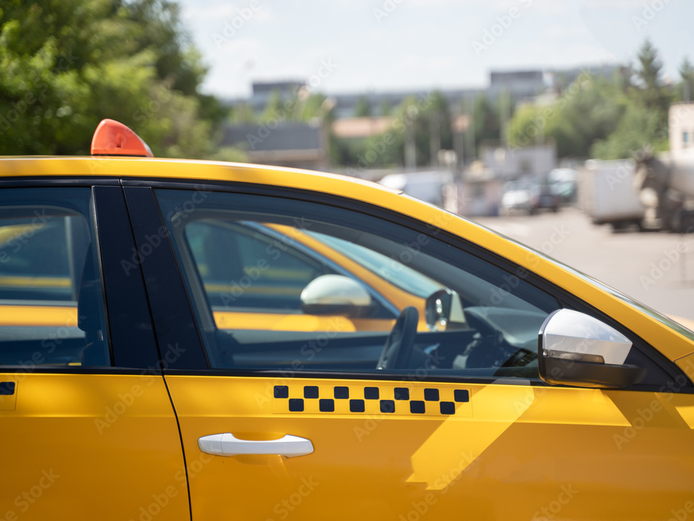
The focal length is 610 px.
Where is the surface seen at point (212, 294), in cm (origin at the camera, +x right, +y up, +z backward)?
(-94, -24, -428)

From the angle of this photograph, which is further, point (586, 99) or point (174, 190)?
point (586, 99)

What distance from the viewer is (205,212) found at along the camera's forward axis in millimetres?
1911

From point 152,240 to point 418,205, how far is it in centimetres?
71

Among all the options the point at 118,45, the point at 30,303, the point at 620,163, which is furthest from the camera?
the point at 620,163

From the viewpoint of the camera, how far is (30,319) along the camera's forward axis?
9.15ft

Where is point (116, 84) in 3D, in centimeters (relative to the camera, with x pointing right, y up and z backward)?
(-297, 227, -784)

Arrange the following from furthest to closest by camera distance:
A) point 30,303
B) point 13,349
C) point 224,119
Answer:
point 224,119 > point 30,303 > point 13,349

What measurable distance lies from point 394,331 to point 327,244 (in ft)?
6.60

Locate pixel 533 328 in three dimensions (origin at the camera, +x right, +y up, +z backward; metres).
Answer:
(0.73, -0.27, -2.41)

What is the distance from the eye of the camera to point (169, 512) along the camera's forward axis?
1.41 m

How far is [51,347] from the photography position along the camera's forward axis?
1867 millimetres

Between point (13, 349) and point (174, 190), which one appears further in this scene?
point (13, 349)

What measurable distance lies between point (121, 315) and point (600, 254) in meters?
16.1

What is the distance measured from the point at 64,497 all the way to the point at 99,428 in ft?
0.55

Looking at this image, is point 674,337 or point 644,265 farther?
point 644,265

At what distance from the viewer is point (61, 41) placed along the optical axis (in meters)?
6.96

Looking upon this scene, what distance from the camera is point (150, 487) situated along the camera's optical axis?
141 cm

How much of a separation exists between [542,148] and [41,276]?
60186mm

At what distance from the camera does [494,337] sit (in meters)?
2.31

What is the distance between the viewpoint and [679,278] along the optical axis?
1081 centimetres

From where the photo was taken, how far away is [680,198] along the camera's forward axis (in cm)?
2053

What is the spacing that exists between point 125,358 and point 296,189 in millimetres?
615
